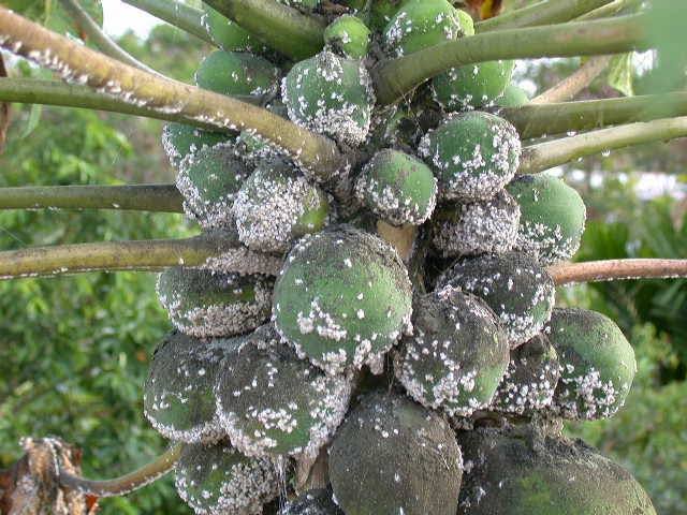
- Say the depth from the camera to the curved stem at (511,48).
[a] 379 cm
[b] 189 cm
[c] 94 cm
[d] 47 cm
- c
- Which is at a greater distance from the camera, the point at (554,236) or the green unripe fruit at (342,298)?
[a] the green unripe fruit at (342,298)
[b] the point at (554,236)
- b
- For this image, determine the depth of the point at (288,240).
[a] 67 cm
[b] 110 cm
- b
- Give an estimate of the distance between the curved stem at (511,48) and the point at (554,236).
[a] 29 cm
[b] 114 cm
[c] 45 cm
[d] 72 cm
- a
